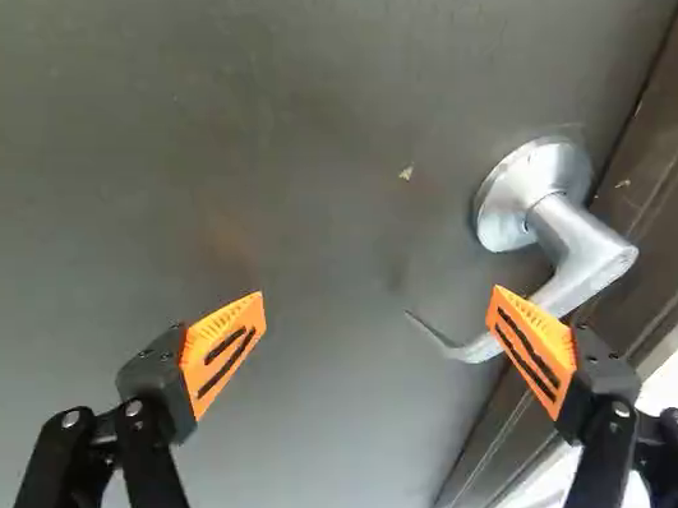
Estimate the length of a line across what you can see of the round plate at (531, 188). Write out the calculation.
Physical span ≈ 8.1 cm
Edge pixels: (476, 233), (582, 148)
Span in the image = √((582 − 476)² + (233 − 148)²) = 136 px
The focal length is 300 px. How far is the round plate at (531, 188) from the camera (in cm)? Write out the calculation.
Depth = focal length × physical span ÷ span in the image = 300 × 8.1 ÷ 136 = 17.9 cm
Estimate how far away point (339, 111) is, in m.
0.139
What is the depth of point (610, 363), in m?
0.115
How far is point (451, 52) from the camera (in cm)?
13.9
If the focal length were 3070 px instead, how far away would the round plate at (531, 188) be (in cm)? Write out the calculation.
Depth = focal length × physical span ÷ span in the image = 3070 × 8.1 ÷ 136 = 182.8 cm
